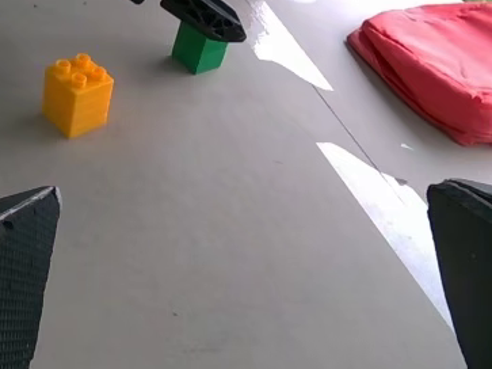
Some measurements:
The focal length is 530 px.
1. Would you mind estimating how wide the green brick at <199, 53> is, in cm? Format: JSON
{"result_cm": 4.2}
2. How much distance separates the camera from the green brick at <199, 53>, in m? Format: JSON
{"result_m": 0.422}
